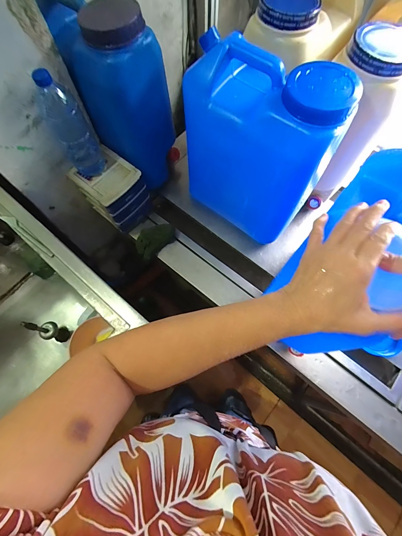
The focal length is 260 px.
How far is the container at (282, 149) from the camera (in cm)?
61.8
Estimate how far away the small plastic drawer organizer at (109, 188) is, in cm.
78.2
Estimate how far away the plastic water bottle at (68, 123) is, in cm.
60.6
